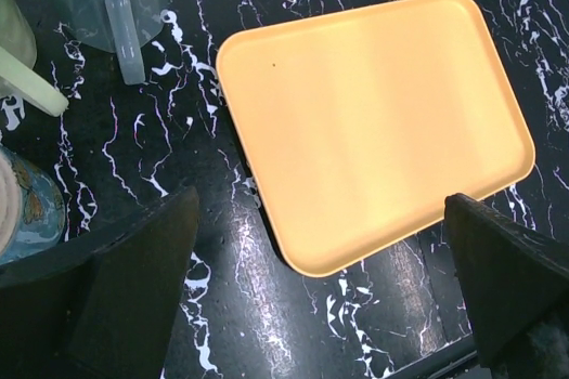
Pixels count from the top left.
sideways move needed to align with the yellow tray at (376,110)? Round it.
5 centimetres right.
sideways move needed to align with the pale green mug at (8,44)? Round it.
20 centimetres left.
Along the line the hand is pointing, how far ahead of the fingertips does the yellow tray at (376,110) lie? Round it.
21 centimetres.
How far forward along the tool axis does the pale green mug at (8,44) sit relative to the gripper's fingertips? Round it.
13 centimetres.
